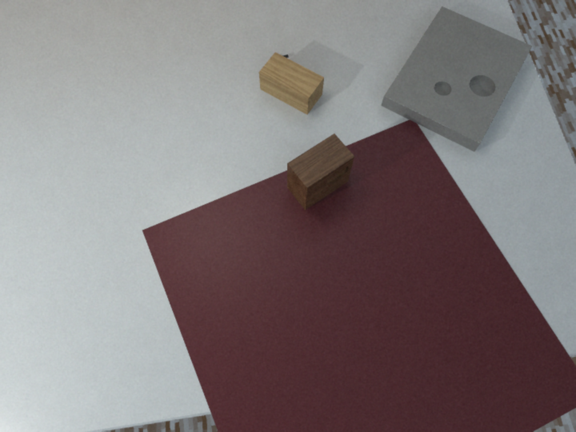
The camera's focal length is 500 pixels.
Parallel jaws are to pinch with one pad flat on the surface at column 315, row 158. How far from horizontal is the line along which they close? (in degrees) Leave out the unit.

90

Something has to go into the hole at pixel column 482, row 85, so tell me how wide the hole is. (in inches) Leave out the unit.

1.4

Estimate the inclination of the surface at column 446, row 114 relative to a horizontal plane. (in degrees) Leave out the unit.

0

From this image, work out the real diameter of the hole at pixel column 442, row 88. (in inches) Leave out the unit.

0.9

